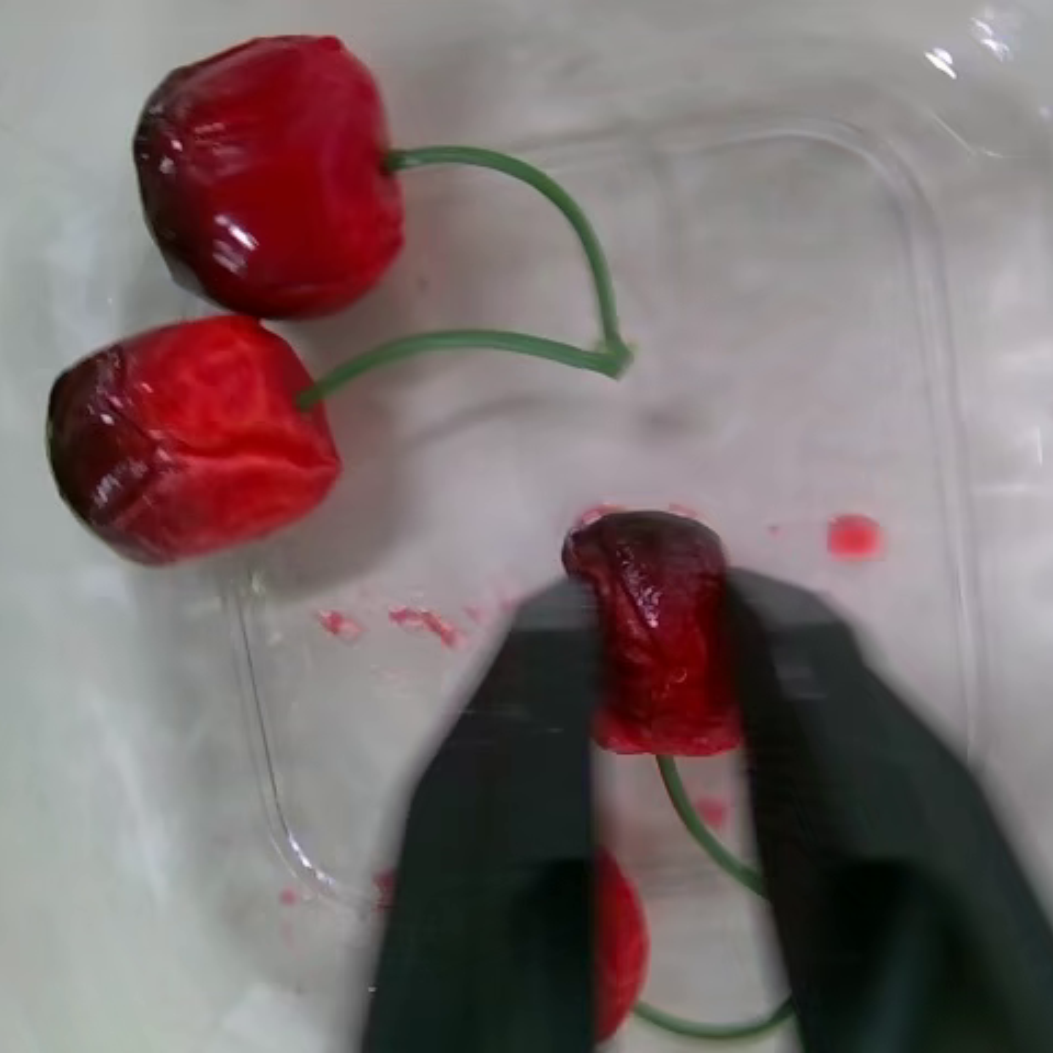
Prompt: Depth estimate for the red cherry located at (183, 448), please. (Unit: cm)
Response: About 10.4 cm

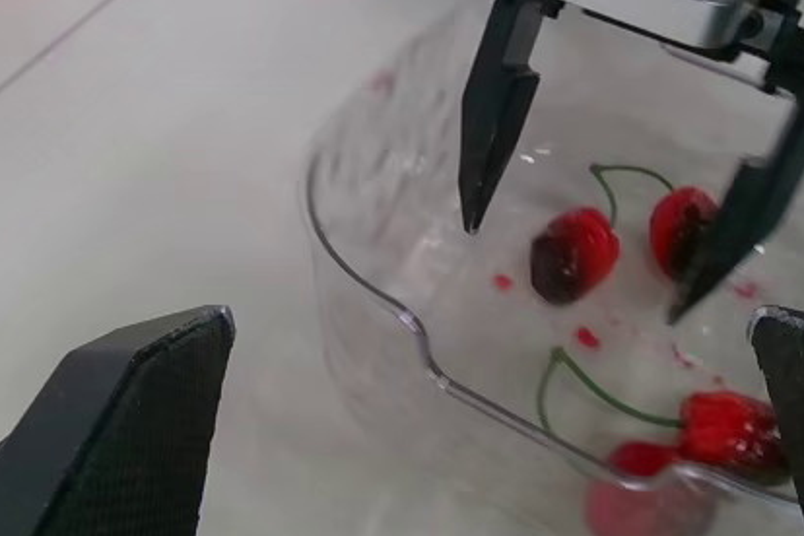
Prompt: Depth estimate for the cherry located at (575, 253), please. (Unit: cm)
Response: About 23.5 cm

